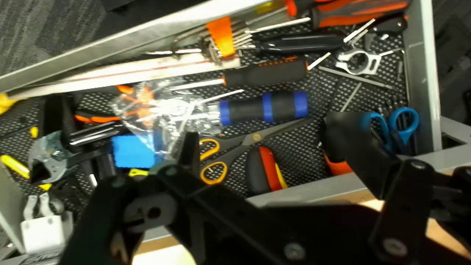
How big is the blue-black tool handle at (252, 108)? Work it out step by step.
Physical span ≈ 12.4 cm
Edge pixels: (218, 111), (309, 104)
Span in the image = sqrt((309 - 218)^2 + (111 - 104)^2) = 91 px
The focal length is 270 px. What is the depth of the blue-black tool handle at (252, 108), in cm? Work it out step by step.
Depth = focal length * physical span / span in the image = 270 * 12.4 / 91 = 36.8 cm
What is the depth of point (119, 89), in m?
0.40
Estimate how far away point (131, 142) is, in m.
0.40
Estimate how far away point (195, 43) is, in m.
0.37
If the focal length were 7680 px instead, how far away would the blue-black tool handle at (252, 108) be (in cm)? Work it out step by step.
Depth = focal length * physical span / span in the image = 7680 * 12.4 / 91 = 1046.5 cm
